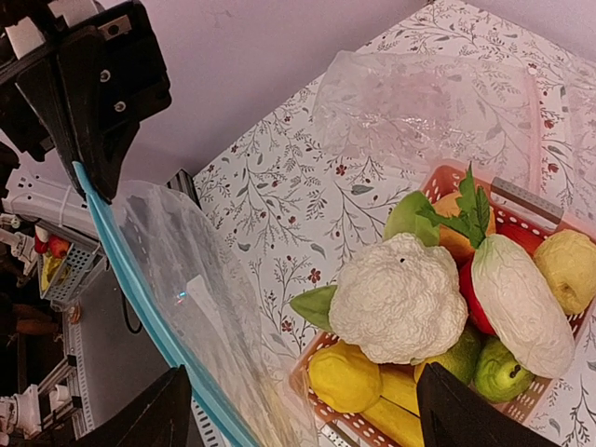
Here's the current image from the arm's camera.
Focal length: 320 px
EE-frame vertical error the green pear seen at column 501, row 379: Down 0.111 m.
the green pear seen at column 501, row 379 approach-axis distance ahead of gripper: 0.062 m.
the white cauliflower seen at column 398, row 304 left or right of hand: Right.
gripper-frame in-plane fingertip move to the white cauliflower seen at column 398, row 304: Right 0.070 m, then down 0.059 m.
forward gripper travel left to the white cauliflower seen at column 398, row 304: 0.107 m.
